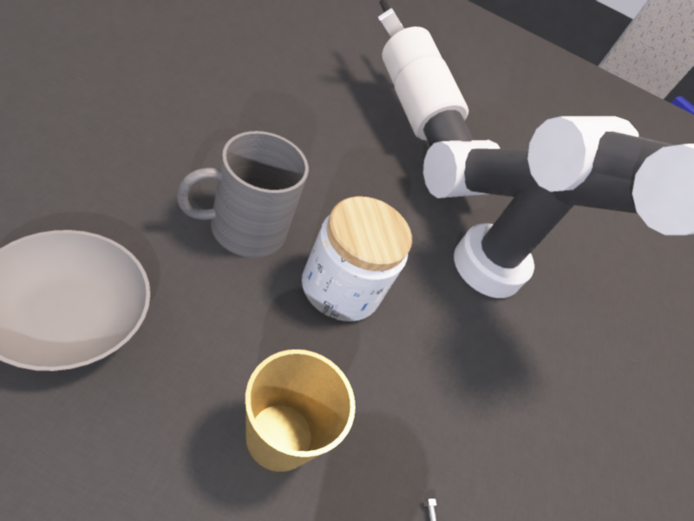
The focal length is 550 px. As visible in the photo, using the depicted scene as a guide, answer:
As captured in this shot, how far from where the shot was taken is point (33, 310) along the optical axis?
44.7 centimetres

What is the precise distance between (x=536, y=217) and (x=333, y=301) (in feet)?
0.71

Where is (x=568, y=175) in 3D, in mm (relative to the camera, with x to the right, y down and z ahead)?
(193, -74, 478)

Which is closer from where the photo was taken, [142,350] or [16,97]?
[142,350]

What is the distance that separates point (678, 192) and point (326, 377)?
0.29 meters

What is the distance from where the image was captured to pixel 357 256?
18.19 inches

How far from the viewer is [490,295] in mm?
610

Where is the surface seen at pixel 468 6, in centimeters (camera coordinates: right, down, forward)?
(23.5, -49.2, 106.3)

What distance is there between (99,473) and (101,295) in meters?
0.15

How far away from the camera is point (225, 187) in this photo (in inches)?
19.40

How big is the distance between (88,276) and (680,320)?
68.3 centimetres

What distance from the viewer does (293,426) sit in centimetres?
45.4

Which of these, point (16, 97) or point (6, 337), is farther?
point (16, 97)

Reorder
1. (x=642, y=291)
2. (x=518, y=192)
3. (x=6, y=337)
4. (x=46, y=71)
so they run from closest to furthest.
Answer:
(x=6, y=337)
(x=518, y=192)
(x=46, y=71)
(x=642, y=291)

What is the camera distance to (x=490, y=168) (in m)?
0.58

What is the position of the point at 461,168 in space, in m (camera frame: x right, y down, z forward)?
(0.128, -0.104, 0.615)

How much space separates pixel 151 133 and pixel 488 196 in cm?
42.5

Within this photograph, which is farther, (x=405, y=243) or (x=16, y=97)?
(x=16, y=97)

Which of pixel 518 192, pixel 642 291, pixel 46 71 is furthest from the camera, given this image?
pixel 642 291

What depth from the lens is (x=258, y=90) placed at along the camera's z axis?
71.2 cm

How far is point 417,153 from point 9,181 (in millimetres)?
472

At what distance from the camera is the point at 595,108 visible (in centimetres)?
96.7

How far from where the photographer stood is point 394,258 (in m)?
0.47
